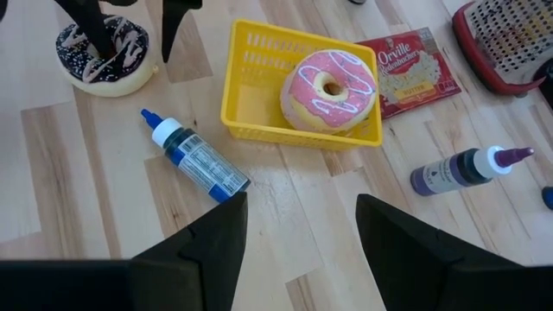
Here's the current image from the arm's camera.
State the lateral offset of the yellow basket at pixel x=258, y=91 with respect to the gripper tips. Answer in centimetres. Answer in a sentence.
Compared with the fingertips, the yellow basket at pixel x=258, y=91 sits off to the side by 3.1 centimetres left.

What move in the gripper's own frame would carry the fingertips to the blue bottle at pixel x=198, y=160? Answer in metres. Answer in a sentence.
The TCP reaches the blue bottle at pixel x=198, y=160 after a tool-frame translation of 0.079 metres left, 0.033 metres down and 0.131 metres forward.

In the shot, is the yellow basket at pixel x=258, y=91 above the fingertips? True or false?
True.

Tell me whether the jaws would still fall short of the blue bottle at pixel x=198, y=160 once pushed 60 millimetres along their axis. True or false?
true

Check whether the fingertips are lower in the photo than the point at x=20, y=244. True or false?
False.

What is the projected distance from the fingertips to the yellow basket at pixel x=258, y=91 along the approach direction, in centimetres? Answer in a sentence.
Measured along the approach axis, the fingertips are short of the yellow basket at pixel x=258, y=91 by 22.6 centimetres.

